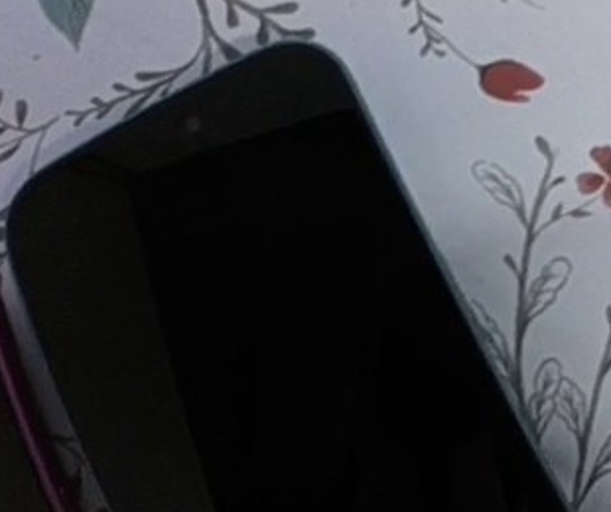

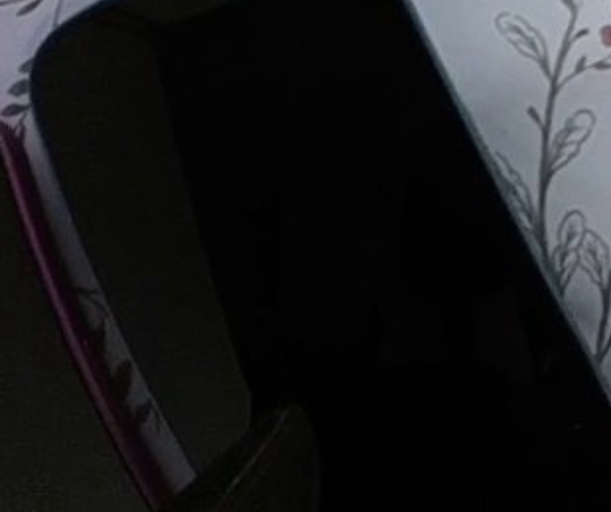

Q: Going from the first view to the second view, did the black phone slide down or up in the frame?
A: up
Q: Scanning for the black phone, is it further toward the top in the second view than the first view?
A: yes
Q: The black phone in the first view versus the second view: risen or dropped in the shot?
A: dropped
